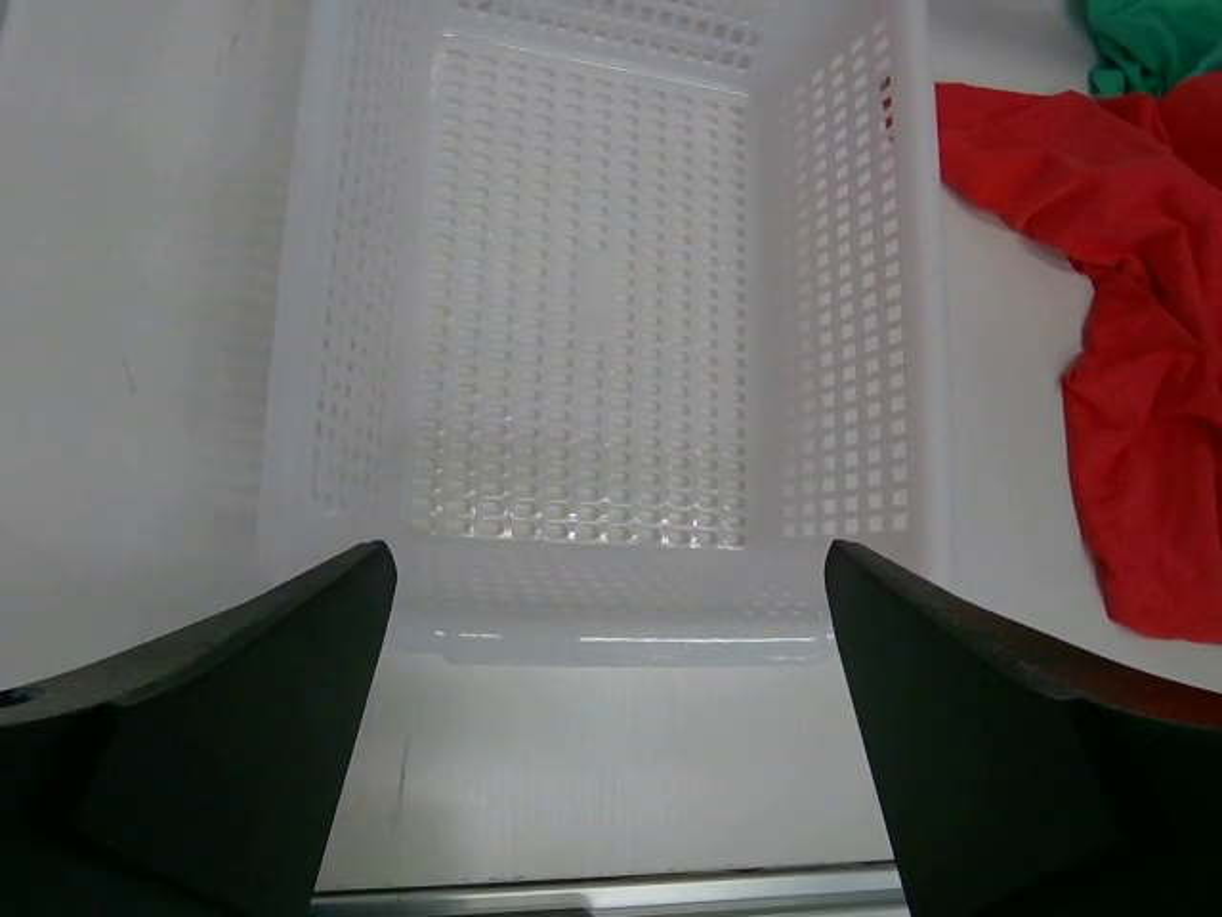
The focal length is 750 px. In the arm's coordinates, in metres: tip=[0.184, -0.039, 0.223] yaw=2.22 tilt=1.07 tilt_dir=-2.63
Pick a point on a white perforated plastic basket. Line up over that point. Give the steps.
White perforated plastic basket: at (608, 352)
Where the gripper would land: (518, 576)
Error right in the image: about 0.050 m
Error up in the image: about 0.115 m
Image right, in the arm's axes = (cos(yaw), sin(yaw)) = (cos(2.22), sin(2.22)) = (-0.605, 0.797)
Image up, in the arm's axes = (-sin(yaw), cos(yaw)) = (-0.797, -0.605)
Move = error right * image right + error up * image up = 0.050 * (-0.605, 0.797) + 0.115 * (-0.797, -0.605) = (-0.122, -0.030) m
Target = tip + move = (0.184, -0.039) + (-0.122, -0.030) = (0.062, -0.069) m
Distance to move = sqrt((-0.122)^2 + (-0.030)^2) = 0.126 m
Lined up before the move (within 0.02 m)? 0.126 >= 0.02, so no
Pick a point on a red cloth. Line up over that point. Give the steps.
Red cloth: at (1100, 180)
Where the gripper would land: (518, 576)
Error right in the image: about 0.335 m
Error up in the image: about 0.228 m
Image right, in the arm's axes = (cos(yaw), sin(yaw)) = (cos(2.22), sin(2.22)) = (-0.605, 0.797)
Image up, in the arm's axes = (-sin(yaw), cos(yaw)) = (-0.797, -0.605)
Move = error right * image right + error up * image up = 0.335 * (-0.605, 0.797) + 0.228 * (-0.797, -0.605) = (-0.384, 0.129) m
Target = tip + move = (0.184, -0.039) + (-0.384, 0.129) = (-0.200, 0.090) m
Distance to move = sqrt((-0.384)^2 + 0.129^2) = 0.405 m
Lined up before the move (within 0.02 m)? 0.405 >= 0.02, so no
